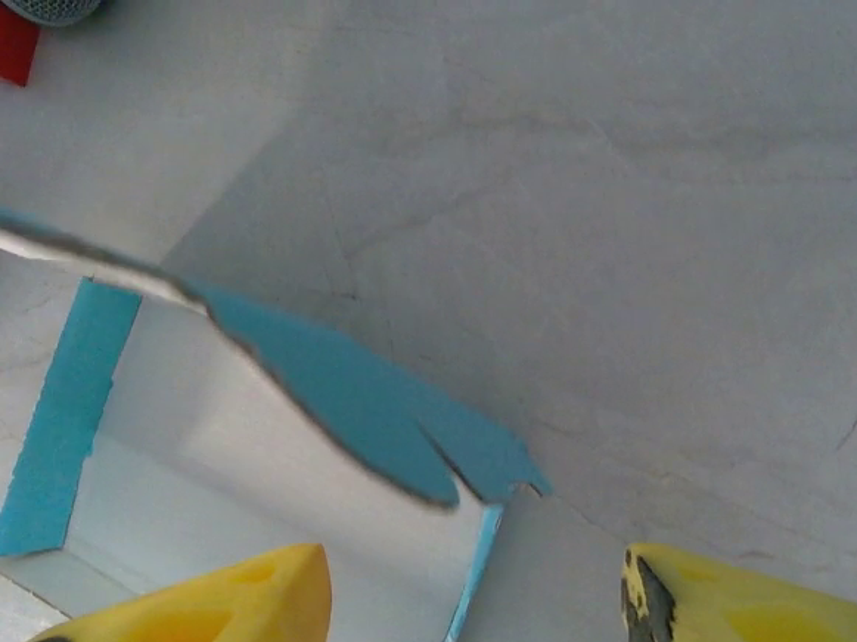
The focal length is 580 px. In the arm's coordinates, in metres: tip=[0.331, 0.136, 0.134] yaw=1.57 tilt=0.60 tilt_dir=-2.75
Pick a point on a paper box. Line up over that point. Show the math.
Paper box: pixel (211, 428)
Spot straight below the gripper: (558, 481)
Error right in the picture ≈ -0.152 m
Error up in the picture ≈ 0.019 m
Picture right, in the arm's axes = (cos(yaw), sin(yaw)) = (cos(1.57), sin(1.57)) = (0.001, 1.000)
Picture up, in the arm's axes = (-sin(yaw), cos(yaw)) = (-1.000, 0.001)
Move = error right × picture right + error up × picture up = -0.152 × (0.001, 1.000) + 0.019 × (-1.000, 0.001) = (-0.019, -0.152) m
Goal = tip + move = (0.331, 0.136) + (-0.019, -0.152) = (0.312, -0.016) m
Distance to move = √((-0.019)² + (-0.152)²) = 0.153 m
Lined up already (within 0.02 m)? 0.153 ≥ 0.02, so no
